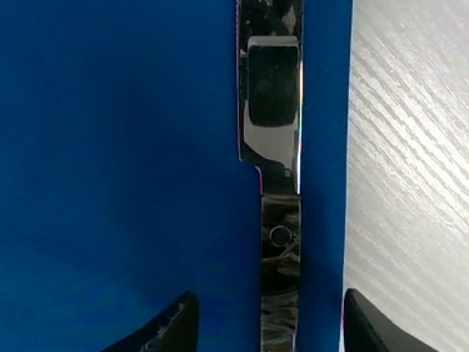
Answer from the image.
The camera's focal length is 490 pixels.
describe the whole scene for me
a shiny, reflective metal utensil that looks like a knife lies on a plain dark blue surface, running up and down the frame. to the right is a pale grey surface with a streaky texture. two dark gripper fingertips poke in at the bottom edge.
Determine the left-right offset of the point @ (279, 272) from the fingertips. In mm, please.
Around 4 mm right.
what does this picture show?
it's a close-up of a shiny knife-like metal utensil on a blue surface, with dark gripper tips at the bottom.
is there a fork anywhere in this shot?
no, i don't see a fork in this shot.
How far does the TCP still need to travel forward to reach the level of the point @ (279, 272)? In mm, please.
About 6 mm.
